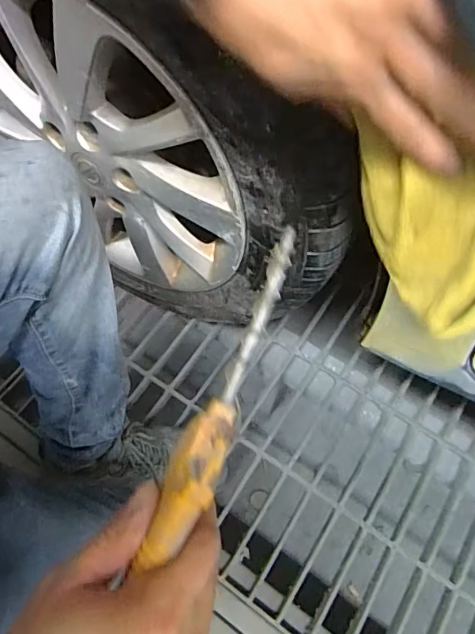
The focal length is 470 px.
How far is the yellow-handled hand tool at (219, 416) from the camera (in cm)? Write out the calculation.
Opposite edges: (285, 228), (166, 560)
Actual size across the line of sight: about 16.7 cm
Apparent size = sqrt((285 - 166)^2 + (560 - 228)^2) = 353 px
Distance = focal length * actual size / apparent size = 470 * 16.7 / 353 = 22.2 cm
